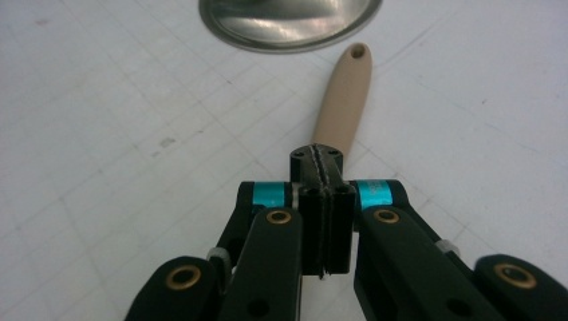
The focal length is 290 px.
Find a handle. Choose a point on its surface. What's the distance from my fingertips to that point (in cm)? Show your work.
Where the fingertips would meet: pixel (306, 177), depth: about 11.2 cm
Handle: pixel (350, 80), depth: about 17.0 cm
Forward = object depth - fingertip depth = 17.0 - 11.2 = 5.8 cm
Right of the fingertips: about 3.0 cm
Down from the fingertips: about -5.3 cm
Total distance = sqrt(forward^2 + right^2 + down^2) = sqrt(5.8^2 + 3.0^2 + (-5.3)^2) = 8.4 cm
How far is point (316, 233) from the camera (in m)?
0.075
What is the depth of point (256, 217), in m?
0.069
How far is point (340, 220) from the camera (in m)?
0.075
